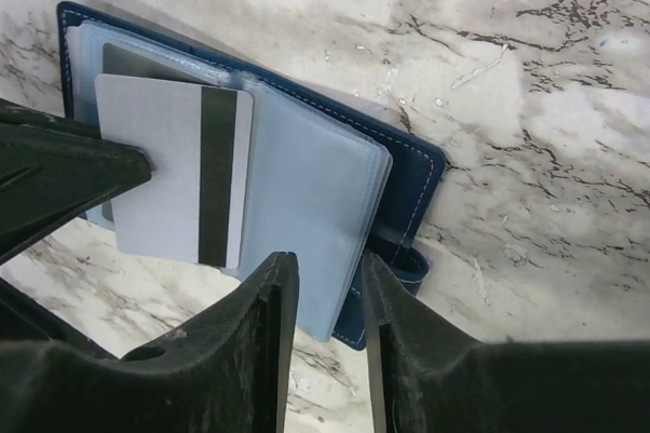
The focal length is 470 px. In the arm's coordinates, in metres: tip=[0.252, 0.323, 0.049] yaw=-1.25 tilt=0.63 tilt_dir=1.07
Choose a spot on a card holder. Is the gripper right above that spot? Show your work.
Card holder: at (419, 158)
Where the gripper would land: (357, 232)
Gap right in the picture: about 0.017 m
Gap up in the picture: about 0.027 m
Picture right, in the arm's axes = (cos(yaw), sin(yaw)) = (cos(-1.25), sin(-1.25)) = (0.315, -0.949)
Picture up, in the arm's axes = (-sin(yaw), cos(yaw)) = (0.949, 0.315)
Move = gap right * picture right + gap up * picture up = 0.017 * (0.315, -0.949) + 0.027 * (0.949, 0.315) = (0.031, -0.008) m
Goal = tip + move = (0.252, 0.323) + (0.031, -0.008) = (0.283, 0.315) m
Length of the move = sqrt(0.031^2 + (-0.008)^2) = 0.032 m
Lined up (within 0.02 m)? 0.032 >= 0.02, so no
